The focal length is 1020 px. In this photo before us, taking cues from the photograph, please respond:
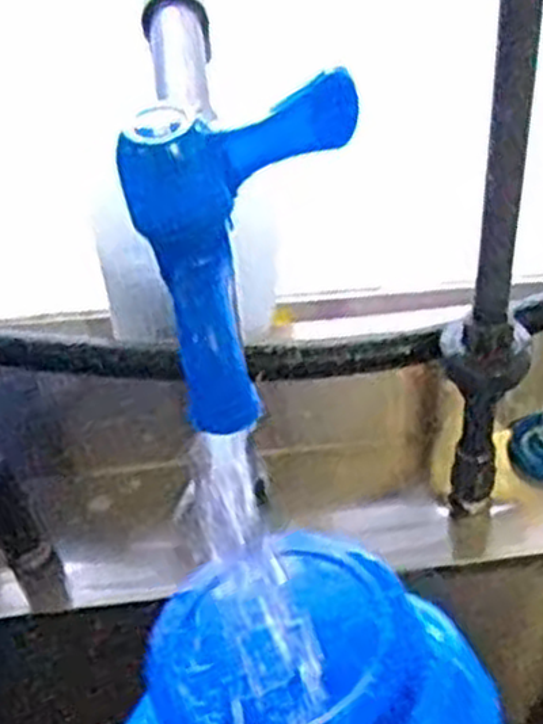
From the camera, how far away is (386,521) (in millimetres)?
688

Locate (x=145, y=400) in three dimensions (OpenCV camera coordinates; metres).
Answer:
(-0.081, 0.027, 0.681)

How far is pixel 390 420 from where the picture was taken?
70.1 cm

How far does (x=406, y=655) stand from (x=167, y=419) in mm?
291

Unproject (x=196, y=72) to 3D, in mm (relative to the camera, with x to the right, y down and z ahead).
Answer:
(-26, -105, 389)

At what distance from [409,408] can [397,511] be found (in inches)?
2.83

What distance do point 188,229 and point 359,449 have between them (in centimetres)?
43.9

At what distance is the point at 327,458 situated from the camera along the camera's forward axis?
2.344 feet

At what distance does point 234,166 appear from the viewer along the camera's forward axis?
28.3 cm

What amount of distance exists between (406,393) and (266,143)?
1.426 feet

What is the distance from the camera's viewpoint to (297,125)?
27.6cm

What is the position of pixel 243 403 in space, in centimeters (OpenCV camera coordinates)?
(-0.8, 1.3, 29.9)

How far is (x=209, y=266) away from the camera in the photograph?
0.29m

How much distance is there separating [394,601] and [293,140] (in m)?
0.24

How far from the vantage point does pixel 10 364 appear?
2.170ft

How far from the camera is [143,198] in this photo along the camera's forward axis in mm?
284

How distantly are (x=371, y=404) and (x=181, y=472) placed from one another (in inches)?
5.41

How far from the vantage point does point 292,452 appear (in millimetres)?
715
